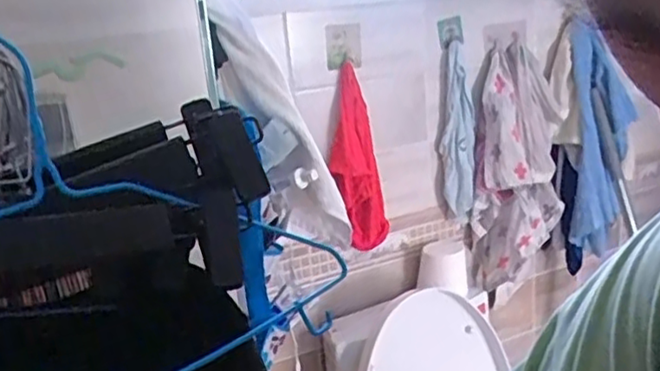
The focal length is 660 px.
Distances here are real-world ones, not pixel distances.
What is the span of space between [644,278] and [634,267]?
0.039 feet

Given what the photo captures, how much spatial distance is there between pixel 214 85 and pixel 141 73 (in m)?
0.135

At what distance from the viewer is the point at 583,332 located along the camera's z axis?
1.103 feet

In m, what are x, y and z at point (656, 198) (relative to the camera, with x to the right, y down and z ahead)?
(0.913, 0.035, 1.845)

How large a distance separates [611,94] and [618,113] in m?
0.053

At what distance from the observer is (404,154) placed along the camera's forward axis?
4.732 ft

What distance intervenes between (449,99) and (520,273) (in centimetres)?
45.8

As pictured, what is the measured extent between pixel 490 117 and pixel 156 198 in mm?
1157

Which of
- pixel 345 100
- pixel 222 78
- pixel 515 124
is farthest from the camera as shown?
pixel 515 124

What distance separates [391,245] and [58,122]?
832 millimetres

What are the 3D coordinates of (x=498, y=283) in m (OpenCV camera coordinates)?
(0.402, 0.234, 1.571)

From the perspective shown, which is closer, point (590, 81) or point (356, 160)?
point (356, 160)

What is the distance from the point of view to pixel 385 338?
1265 millimetres

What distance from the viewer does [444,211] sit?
149.8cm

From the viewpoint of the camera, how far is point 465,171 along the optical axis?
1.488 m

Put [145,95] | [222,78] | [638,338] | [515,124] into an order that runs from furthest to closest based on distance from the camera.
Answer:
1. [515,124]
2. [222,78]
3. [145,95]
4. [638,338]

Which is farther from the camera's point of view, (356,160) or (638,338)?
(356,160)

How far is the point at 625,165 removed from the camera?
1600 millimetres

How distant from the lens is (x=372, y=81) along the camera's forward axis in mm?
1325

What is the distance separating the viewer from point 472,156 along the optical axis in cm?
148.8

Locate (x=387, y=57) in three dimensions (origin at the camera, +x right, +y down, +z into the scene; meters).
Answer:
(0.119, -0.264, 1.359)

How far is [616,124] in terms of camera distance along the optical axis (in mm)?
1580

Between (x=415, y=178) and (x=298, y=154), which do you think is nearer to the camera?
(x=298, y=154)
